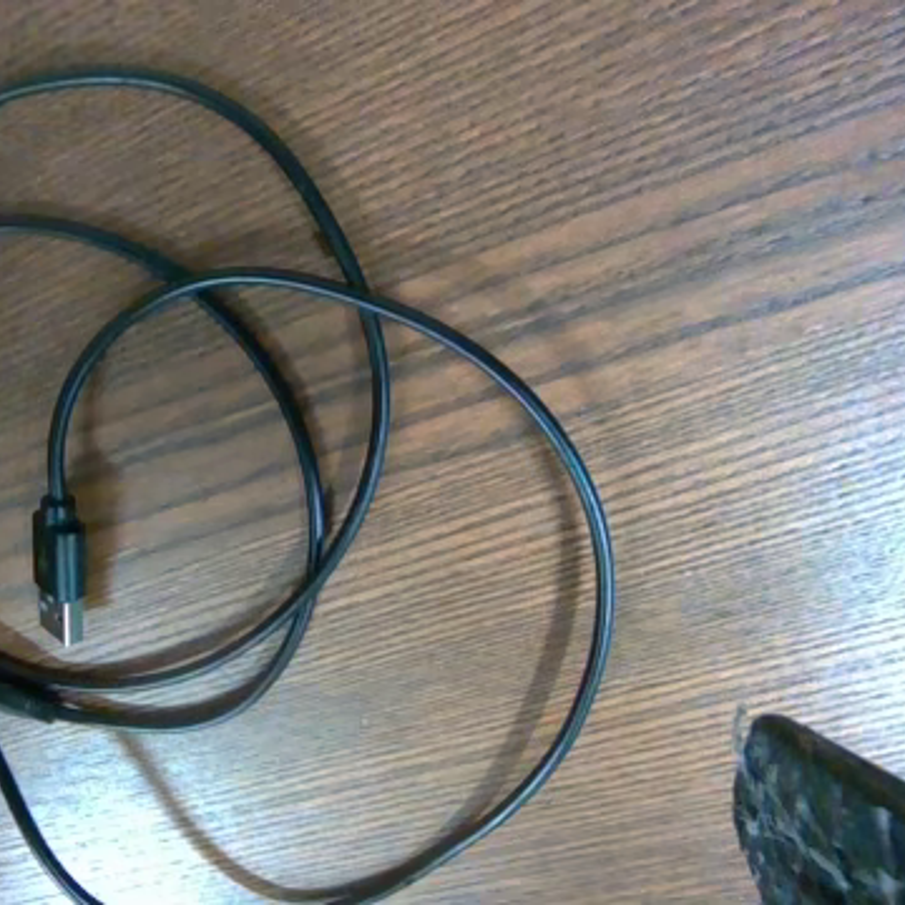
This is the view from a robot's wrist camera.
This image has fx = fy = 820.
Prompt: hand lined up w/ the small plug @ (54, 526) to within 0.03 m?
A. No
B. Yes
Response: A.

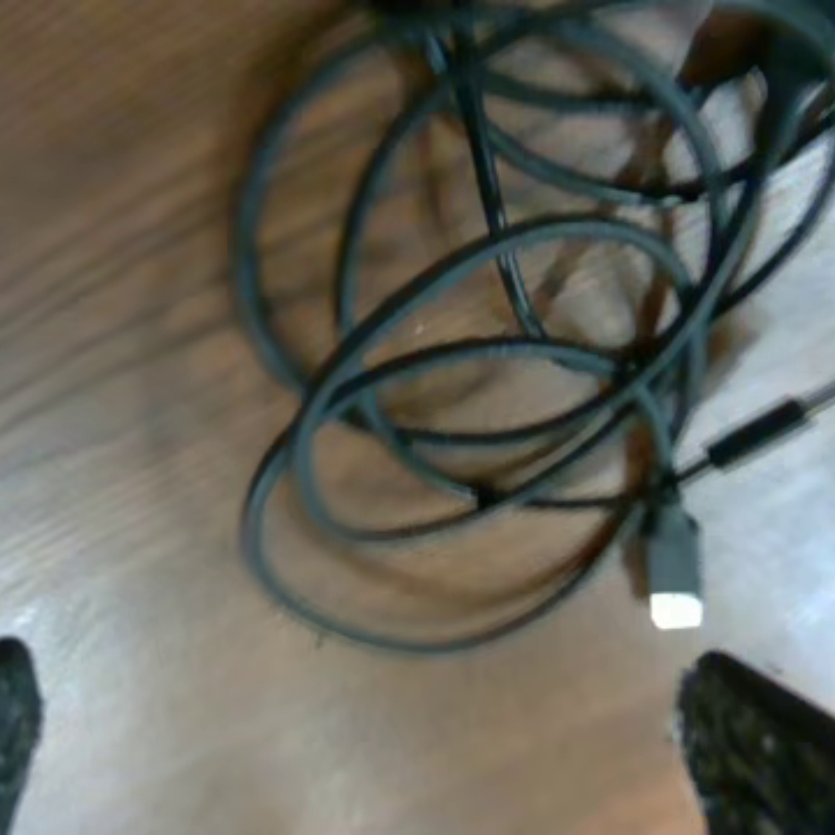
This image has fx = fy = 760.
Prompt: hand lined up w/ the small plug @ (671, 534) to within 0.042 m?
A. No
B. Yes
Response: A.

